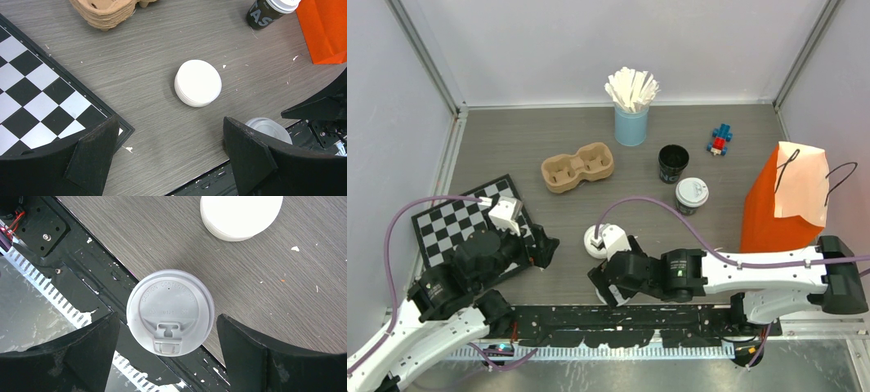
how far in front of the tool tip is the loose white sip lid near (170, 312), along the approach
Use centimetres.
Close to 1.1 cm.
How far to the side of the end effector does the loose white sip lid near (170, 312) lie? Use centimetres.
Close to 0.2 cm right.
